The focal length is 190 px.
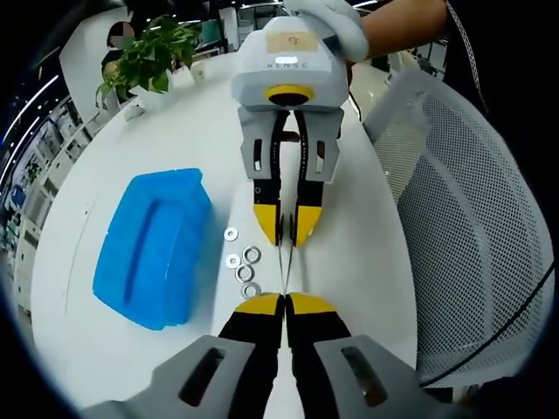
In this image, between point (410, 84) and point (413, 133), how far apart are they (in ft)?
0.299

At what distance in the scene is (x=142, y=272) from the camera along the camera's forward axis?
0.554 feet

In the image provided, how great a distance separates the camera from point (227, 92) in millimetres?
442

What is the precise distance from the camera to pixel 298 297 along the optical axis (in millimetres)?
106

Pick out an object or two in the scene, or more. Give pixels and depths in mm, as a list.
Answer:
- tweezers (289, 264): 177 mm

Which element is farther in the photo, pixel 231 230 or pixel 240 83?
pixel 231 230

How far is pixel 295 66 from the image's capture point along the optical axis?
66 millimetres

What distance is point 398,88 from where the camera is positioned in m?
0.221

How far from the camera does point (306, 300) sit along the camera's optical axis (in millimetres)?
98

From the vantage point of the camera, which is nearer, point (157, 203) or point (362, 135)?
point (157, 203)

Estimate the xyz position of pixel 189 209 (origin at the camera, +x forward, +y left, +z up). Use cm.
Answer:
(16.7, 9.3, 0.1)

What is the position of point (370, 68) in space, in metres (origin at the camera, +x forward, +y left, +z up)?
(3.082, -2.102, 3.409)

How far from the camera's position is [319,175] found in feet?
0.487

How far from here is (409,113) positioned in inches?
8.86

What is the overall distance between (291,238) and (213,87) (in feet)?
1.936

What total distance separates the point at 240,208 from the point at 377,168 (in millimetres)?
200

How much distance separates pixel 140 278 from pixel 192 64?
0.678 m

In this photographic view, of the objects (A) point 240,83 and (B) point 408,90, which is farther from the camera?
(B) point 408,90
